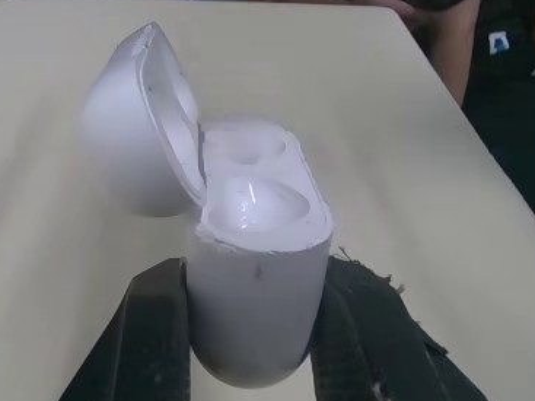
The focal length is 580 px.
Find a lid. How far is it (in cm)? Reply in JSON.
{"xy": [140, 130], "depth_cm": 7.6}
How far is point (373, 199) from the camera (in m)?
0.28
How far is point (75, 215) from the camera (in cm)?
26.4
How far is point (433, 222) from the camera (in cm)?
26.7
